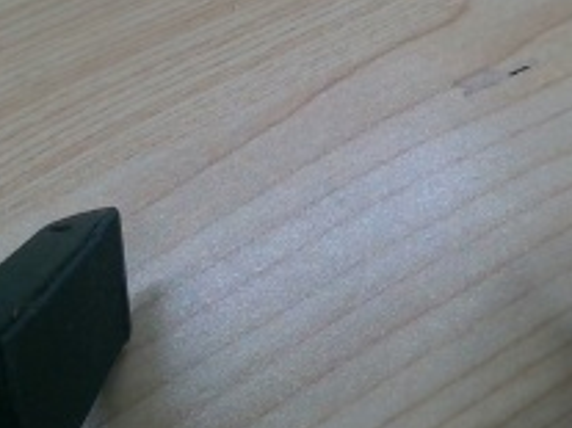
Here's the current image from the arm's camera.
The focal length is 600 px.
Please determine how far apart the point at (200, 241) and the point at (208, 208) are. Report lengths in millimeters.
7 mm

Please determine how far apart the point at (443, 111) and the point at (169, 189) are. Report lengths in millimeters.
59 mm

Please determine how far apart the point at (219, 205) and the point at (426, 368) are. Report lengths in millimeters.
48 mm

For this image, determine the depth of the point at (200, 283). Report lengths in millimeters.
108 mm

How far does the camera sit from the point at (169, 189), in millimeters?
117 mm

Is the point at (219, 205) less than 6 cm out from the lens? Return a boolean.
False

